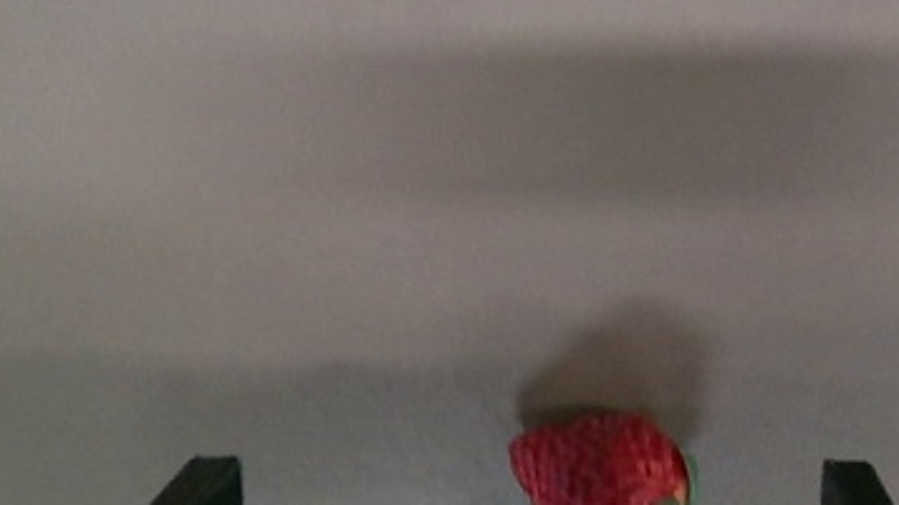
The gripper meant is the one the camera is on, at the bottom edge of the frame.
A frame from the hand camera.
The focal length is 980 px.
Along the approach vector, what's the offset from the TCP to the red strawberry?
approx. 2.2 cm

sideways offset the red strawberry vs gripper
1.2 cm to the right

